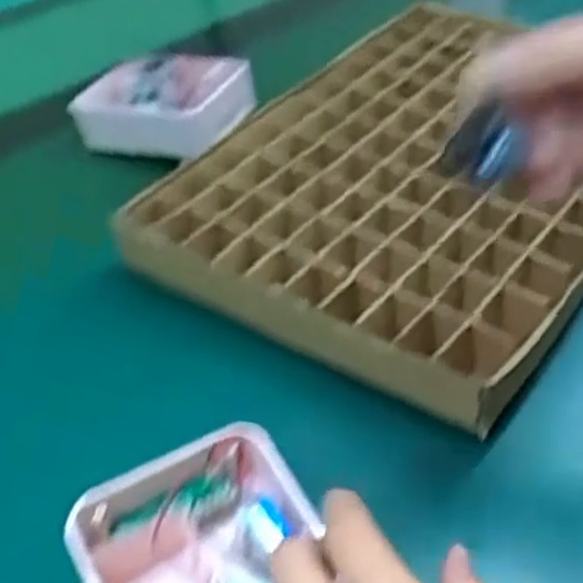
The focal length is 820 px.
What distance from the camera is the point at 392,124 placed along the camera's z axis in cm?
63.7

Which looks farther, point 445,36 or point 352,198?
point 445,36

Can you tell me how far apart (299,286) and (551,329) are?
15.7 cm

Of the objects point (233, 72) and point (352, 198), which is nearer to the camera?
point (352, 198)

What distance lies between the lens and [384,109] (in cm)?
64.7

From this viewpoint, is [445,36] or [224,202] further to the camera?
[445,36]

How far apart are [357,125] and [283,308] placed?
0.683 feet

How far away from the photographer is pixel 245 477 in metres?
0.423

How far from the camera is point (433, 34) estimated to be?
75.7cm

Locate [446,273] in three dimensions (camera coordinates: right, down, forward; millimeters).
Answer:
(100, -12, 517)

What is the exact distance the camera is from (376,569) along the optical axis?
0.277 metres

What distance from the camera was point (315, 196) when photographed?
0.572 m

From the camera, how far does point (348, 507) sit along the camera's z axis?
0.310m

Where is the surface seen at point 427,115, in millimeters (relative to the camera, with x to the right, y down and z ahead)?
(111, -142, 657)

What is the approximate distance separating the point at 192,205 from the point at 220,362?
108 mm

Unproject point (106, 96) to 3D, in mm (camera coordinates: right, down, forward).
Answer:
(-150, -161, 713)

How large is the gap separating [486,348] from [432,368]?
4.5 cm

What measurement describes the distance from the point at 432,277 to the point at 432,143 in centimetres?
14.5

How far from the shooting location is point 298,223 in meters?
0.568

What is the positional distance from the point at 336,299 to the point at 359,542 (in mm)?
226

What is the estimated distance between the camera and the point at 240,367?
55.5 centimetres
